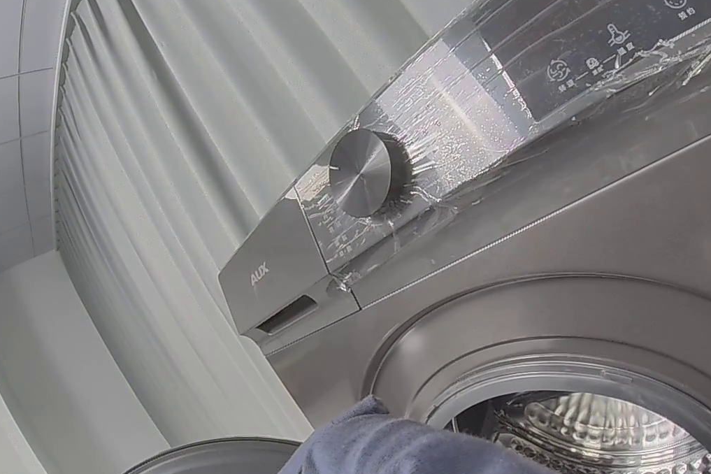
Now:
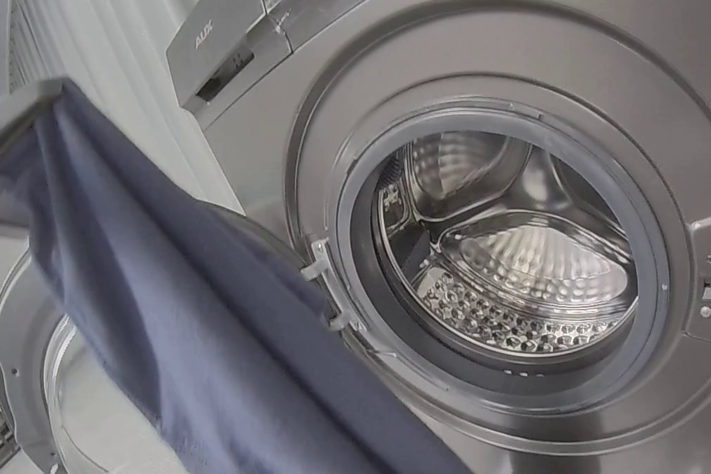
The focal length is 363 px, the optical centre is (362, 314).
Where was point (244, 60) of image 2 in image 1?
[306, 303]
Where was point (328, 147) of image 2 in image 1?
[404, 390]
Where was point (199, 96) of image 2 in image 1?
[260, 328]
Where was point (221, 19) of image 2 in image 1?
[278, 263]
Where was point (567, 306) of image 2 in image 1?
[645, 459]
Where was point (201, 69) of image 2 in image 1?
[261, 307]
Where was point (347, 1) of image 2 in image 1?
[416, 269]
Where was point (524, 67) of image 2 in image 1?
[611, 331]
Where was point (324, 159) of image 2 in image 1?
[400, 400]
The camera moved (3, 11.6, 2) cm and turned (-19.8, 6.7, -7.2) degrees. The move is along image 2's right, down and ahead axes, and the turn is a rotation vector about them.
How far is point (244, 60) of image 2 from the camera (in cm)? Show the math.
In image 1: (306, 303)
Lens distortion: too large to triangulate
Depth by eye ~ 30.3 cm
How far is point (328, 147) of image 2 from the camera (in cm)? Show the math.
In image 1: (404, 390)
Lens distortion: too large to triangulate
Depth by eye ~ 33.4 cm
